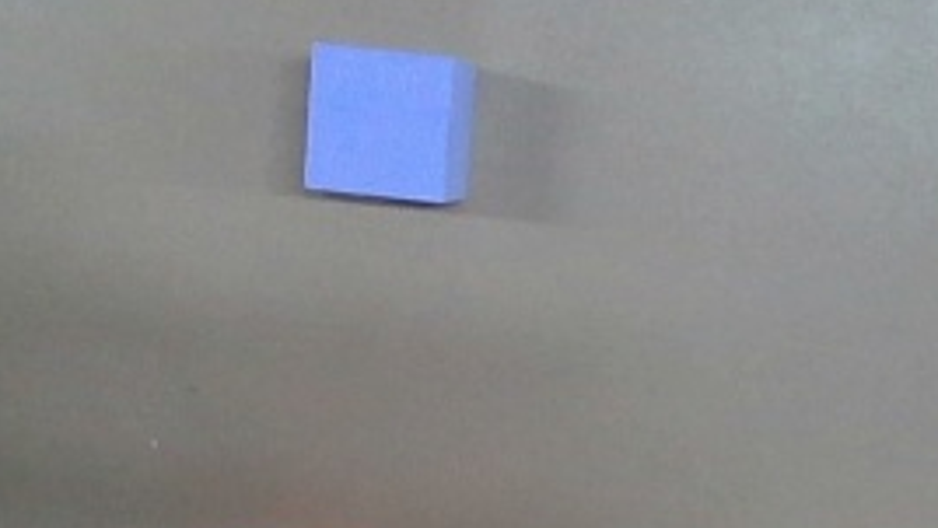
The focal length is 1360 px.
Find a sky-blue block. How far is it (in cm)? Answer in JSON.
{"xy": [390, 113], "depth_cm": 55.8}
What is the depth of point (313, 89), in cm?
55.8
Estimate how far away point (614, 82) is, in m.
0.609
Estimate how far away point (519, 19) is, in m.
0.605
